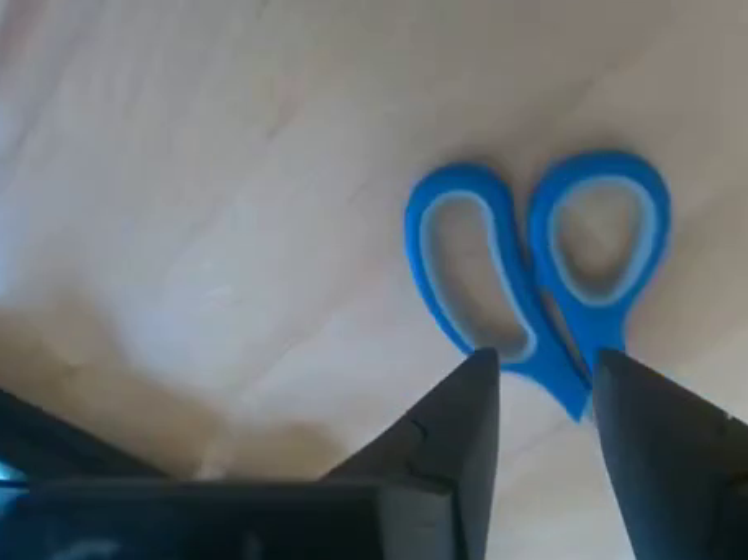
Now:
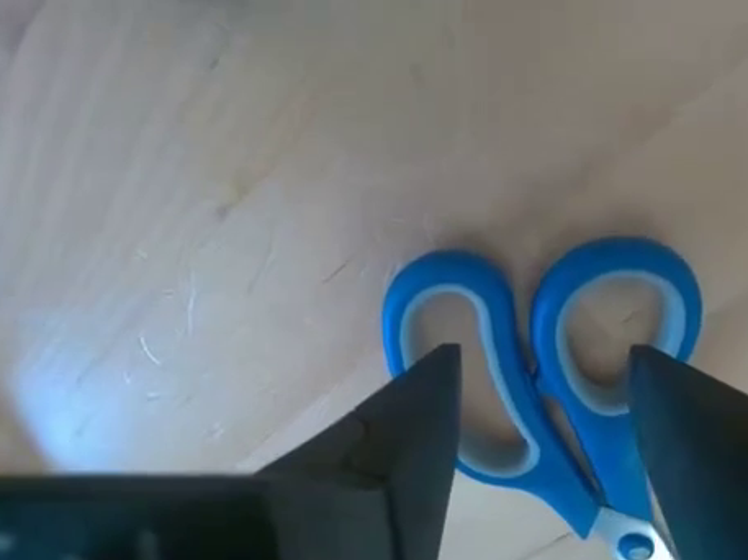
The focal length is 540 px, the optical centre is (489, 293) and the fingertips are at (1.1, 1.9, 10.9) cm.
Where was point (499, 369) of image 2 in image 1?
[502, 266]
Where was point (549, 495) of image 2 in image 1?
[548, 378]
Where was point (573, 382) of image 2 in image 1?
[566, 278]
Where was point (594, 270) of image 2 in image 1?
[583, 179]
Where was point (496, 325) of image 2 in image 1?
[499, 224]
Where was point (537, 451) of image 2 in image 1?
[535, 339]
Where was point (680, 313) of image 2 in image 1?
[654, 218]
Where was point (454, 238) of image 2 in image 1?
[462, 151]
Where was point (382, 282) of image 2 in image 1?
[403, 195]
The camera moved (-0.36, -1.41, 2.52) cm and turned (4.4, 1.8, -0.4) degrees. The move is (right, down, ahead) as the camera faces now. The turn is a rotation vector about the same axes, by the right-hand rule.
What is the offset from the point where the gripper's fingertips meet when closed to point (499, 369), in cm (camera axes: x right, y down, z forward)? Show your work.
In image 1: (502, 266)
Lens distortion: small
With the camera's turn undone = (502, 266) rotated by (-4.4, -1.8, 0.4) degrees = (485, 308)
Parallax in y = 308 - 369 = -61 px
Pixels from centre = 308 - 293 = 15 px
Depth = (focal length * move down - pixels from centre * move ahead) / parallax = (540 * (-1.41) - 15 * 2.52) / (-61) = (-761.4 - 37.8) / (-61) = -799.2 / (-61) = 13.1 cm
Right of the camera = (x - centre x) * depth / focal length = (499 - 489) * 13.1 / 540 = 0.2 cm
Down from the camera = (y - centre y) * depth / focal length = (369 - 293) * 13.1 / 540 = 1.8 cm
From the fingertips = (right, down, depth) - fingertips = (0.2, 1.8, 13.1) - (1.1, 1.9, 10.9) = (-0.9, -0.1, 2.2) cm
Between the fingers? no
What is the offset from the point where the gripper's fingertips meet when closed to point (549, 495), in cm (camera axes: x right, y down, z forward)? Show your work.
In image 1: (548, 378)
Lens distortion: small
With the camera's turn undone = (548, 378) rotated by (-4.4, -1.8, 0.4) degrees = (531, 421)
Parallax in y = 421 - 495 = -74 px
Pixels from centre = 421 - 293 = 128 px
Depth = (focal length * move down - pixels from centre * move ahead) / parallax = (540 * (-1.41) - 128 * 2.52) / (-74) = (-761.4 - 322.56) / (-74) = -1083.96 / (-74) = 14.6 cm
Right of the camera = (x - centre x) * depth / focal length = (549 - 489) * 14.6 / 540 = 1.6 cm
Down from the camera = (y - centre y) * depth / focal length = (495 - 293) * 14.6 / 540 = 5.5 cm
From the fingertips = (right, down, depth) - fingertips = (1.6, 5.5, 14.6) - (1.1, 1.9, 10.9) = (0.5, 3.6, 3.7) cm
Between the fingers? no
